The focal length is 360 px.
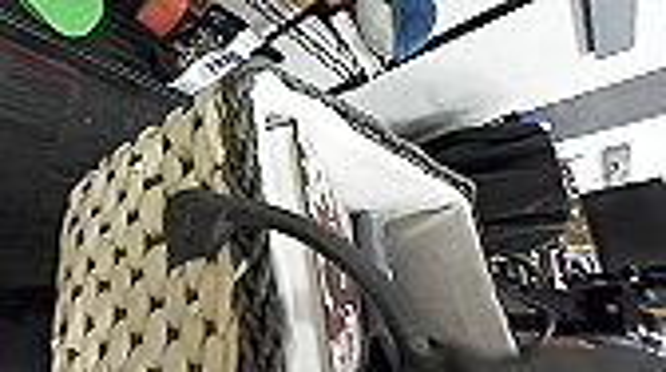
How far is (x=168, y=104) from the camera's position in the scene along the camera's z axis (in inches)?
14.88

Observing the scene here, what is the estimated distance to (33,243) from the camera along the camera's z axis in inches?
10.19

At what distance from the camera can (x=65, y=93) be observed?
0.966 ft

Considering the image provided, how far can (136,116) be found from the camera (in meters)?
0.340

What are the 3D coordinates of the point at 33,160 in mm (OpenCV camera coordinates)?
(-224, -27, 268)

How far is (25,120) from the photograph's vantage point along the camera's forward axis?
26.9 centimetres

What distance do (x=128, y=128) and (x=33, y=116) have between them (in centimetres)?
7.1

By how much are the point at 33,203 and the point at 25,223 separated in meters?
0.016

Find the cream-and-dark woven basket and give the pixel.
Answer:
(148, 267)

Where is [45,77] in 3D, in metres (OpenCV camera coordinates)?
(-0.229, -0.097, 0.286)

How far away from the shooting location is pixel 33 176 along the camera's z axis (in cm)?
26.7

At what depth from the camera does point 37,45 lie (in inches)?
11.23

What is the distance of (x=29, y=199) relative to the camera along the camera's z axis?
26.1cm

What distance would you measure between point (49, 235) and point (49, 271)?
2.7 cm
